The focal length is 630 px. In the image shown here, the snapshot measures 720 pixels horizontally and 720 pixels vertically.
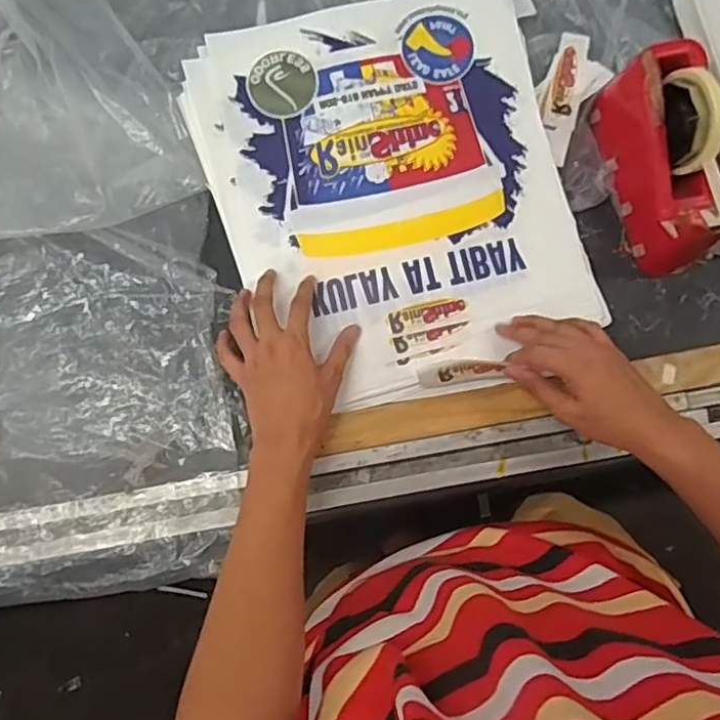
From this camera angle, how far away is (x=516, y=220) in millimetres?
648

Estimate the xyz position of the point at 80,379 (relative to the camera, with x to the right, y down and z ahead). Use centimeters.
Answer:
(-28.7, 2.0, 63.7)

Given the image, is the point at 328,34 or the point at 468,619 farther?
the point at 328,34

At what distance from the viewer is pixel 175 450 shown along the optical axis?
62.1 cm

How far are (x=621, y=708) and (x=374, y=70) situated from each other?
0.60 meters

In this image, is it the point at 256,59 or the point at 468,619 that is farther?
the point at 256,59

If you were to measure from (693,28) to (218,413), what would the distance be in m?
0.65

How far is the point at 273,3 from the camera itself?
27.76 inches

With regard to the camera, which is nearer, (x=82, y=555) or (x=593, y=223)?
(x=82, y=555)

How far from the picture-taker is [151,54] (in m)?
0.66

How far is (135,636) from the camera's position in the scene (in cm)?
133.0

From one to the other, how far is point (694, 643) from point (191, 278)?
0.53 m

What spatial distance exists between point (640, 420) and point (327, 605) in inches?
13.00

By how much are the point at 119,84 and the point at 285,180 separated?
0.20m

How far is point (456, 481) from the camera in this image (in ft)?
2.03

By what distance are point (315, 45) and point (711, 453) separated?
1.780 ft

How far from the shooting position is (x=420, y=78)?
665mm

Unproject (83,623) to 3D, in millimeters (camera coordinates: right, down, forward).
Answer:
(-582, 554, 1308)

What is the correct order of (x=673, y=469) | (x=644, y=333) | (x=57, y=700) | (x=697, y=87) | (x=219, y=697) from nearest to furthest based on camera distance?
(x=219, y=697) → (x=673, y=469) → (x=697, y=87) → (x=644, y=333) → (x=57, y=700)

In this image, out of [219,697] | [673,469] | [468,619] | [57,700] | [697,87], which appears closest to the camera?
[219,697]

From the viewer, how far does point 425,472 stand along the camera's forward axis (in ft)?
2.06

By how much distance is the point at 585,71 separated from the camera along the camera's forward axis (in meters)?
0.69

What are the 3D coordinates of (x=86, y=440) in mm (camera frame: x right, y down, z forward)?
(-276, 82, 627)
